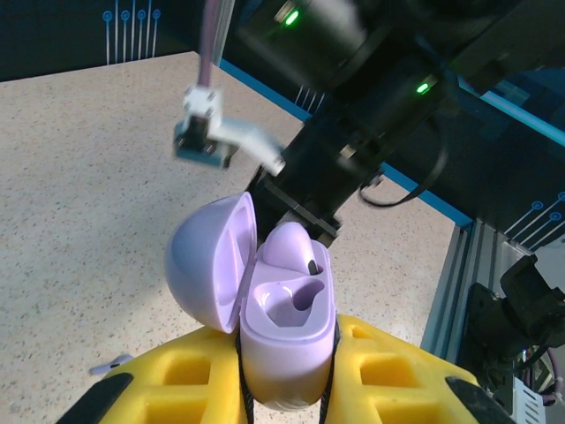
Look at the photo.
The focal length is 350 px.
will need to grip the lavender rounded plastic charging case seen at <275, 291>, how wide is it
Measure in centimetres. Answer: 4.5 cm.
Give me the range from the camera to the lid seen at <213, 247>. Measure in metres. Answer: 0.069 m.
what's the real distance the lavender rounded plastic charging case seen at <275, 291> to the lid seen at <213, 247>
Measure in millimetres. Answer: 19 mm.
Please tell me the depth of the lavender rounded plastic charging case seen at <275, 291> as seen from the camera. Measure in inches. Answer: 3.1 in.
